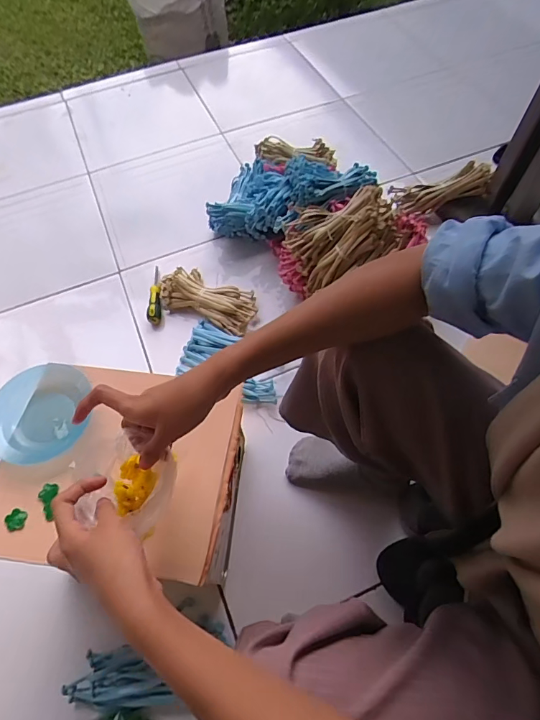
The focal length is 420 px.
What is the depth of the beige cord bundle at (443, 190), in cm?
96.1
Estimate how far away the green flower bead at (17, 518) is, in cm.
47.4
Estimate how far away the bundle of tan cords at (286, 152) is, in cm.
109.3
